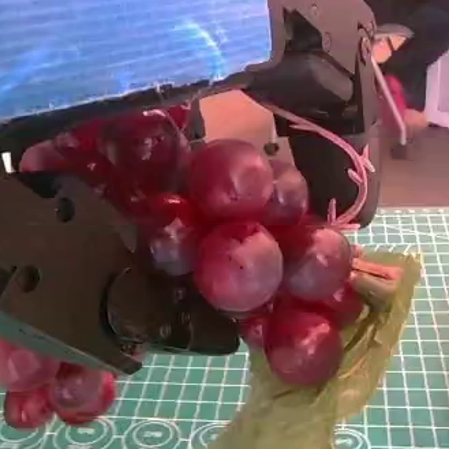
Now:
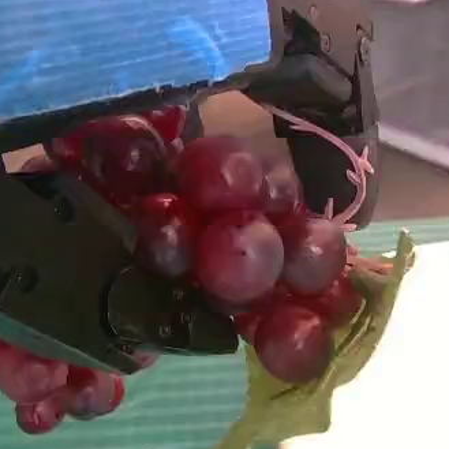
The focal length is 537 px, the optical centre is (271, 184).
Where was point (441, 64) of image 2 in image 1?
out of view
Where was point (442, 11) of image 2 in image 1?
out of view
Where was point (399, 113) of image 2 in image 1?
out of view
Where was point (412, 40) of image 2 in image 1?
out of view
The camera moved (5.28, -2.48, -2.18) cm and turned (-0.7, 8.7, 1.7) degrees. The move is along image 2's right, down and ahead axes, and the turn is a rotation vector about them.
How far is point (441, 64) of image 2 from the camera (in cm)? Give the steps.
Same point in image 1: out of view, so can't triangulate
Depth: about 158.7 cm
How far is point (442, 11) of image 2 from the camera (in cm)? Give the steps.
Same point in image 1: out of view, so can't triangulate
Depth: about 150.2 cm
